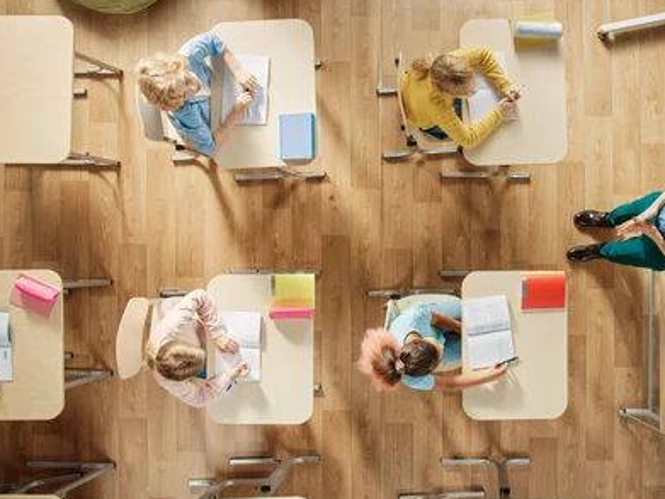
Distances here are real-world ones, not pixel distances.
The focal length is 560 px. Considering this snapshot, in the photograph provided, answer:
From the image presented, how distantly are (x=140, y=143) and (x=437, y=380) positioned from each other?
2.13 metres

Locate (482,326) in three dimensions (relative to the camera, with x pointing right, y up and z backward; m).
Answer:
(0.67, -0.34, -2.50)

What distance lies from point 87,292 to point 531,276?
245 centimetres

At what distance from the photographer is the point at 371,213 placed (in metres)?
3.20

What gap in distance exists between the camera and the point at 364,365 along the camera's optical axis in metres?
2.22

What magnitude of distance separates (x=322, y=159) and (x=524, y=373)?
158 centimetres

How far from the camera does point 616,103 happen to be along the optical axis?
3.12 metres

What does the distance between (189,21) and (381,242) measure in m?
1.68

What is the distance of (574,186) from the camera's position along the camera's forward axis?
3138 mm

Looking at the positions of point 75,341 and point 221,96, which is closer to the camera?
point 221,96

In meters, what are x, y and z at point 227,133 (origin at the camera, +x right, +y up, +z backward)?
(-0.48, 0.53, -2.58)

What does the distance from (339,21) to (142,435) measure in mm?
2603

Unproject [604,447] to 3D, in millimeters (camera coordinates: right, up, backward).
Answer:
(1537, -1112, -3129)

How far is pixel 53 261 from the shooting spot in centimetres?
336

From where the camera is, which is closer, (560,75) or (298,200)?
(560,75)

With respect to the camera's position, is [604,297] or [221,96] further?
[604,297]

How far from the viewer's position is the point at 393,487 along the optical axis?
3.19m

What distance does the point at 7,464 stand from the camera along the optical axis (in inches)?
132

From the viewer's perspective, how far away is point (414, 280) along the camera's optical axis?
319 cm

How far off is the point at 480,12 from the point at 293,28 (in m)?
1.23

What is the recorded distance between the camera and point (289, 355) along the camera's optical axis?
259cm
